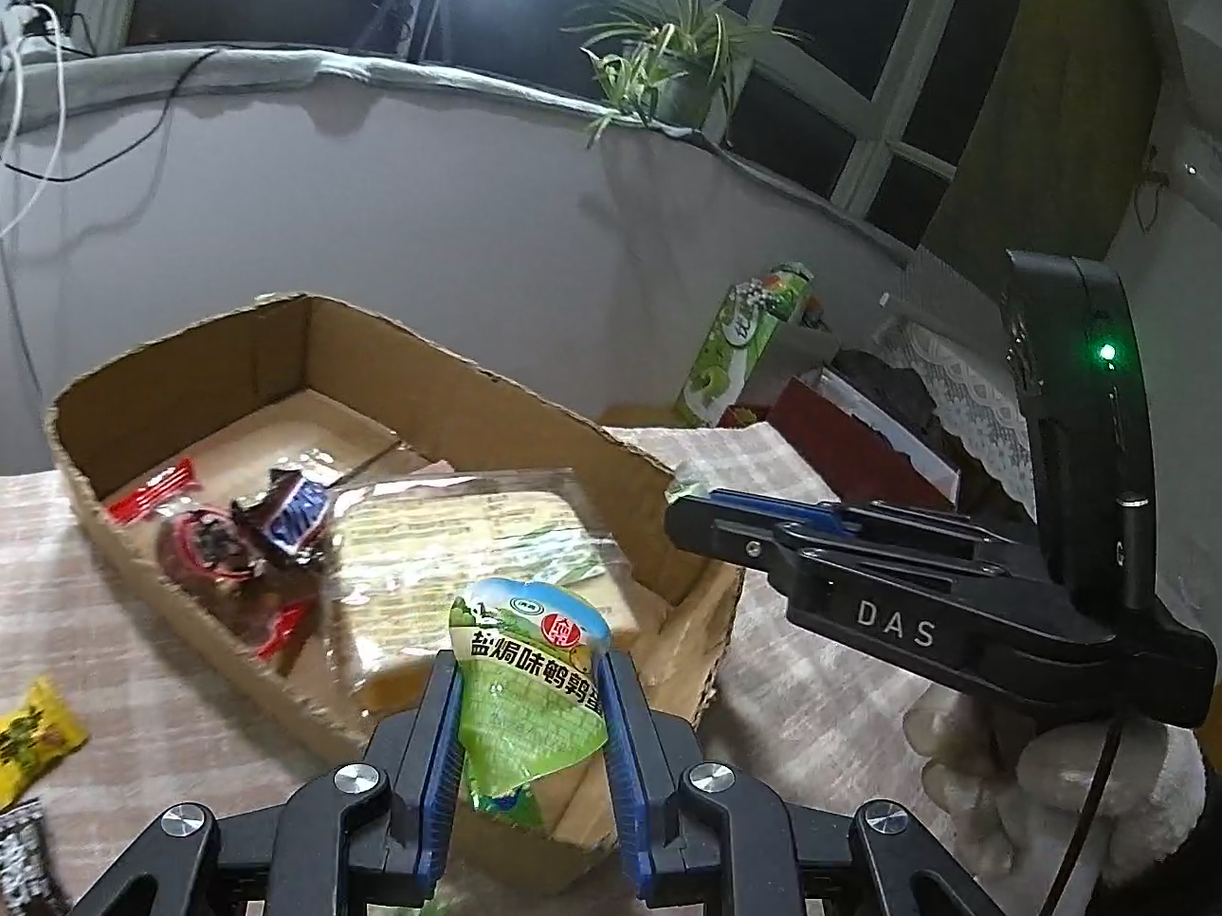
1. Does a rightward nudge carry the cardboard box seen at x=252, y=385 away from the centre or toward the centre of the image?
toward the centre
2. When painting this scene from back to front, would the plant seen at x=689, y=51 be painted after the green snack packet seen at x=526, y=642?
no
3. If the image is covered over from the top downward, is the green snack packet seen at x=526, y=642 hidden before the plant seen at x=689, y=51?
no
